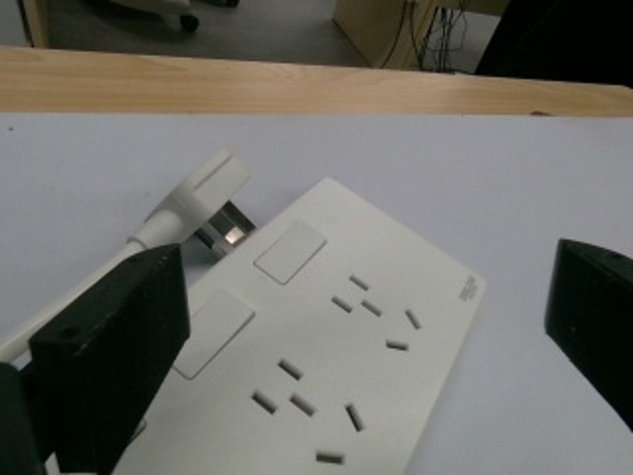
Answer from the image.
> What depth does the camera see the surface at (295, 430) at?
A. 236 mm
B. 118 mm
B. 118 mm
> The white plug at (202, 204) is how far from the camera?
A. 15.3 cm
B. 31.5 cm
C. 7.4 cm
A. 15.3 cm
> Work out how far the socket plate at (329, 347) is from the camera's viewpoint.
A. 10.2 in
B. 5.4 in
B. 5.4 in
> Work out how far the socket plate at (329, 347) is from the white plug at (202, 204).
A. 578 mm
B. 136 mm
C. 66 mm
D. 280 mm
C. 66 mm
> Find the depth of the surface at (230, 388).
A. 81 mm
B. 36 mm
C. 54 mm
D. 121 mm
D. 121 mm
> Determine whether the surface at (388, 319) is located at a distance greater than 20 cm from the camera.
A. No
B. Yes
A. No
